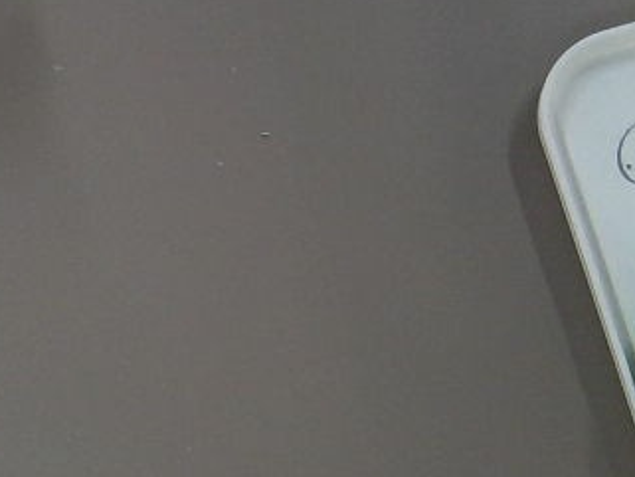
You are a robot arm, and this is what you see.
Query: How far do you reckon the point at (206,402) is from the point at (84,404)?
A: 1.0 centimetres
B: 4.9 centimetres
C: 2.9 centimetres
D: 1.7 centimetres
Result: B
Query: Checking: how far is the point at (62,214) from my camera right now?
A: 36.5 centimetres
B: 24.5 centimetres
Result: A
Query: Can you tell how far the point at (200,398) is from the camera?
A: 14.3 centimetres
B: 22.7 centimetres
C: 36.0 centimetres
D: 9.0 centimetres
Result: C
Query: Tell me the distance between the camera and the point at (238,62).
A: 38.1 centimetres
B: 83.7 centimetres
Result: A
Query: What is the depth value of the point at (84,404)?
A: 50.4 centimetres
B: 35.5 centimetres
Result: B
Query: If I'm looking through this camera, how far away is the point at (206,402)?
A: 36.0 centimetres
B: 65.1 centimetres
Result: A
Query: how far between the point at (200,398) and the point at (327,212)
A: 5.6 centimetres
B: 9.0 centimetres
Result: B
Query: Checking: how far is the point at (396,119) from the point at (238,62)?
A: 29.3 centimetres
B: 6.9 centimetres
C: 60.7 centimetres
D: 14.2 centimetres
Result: B
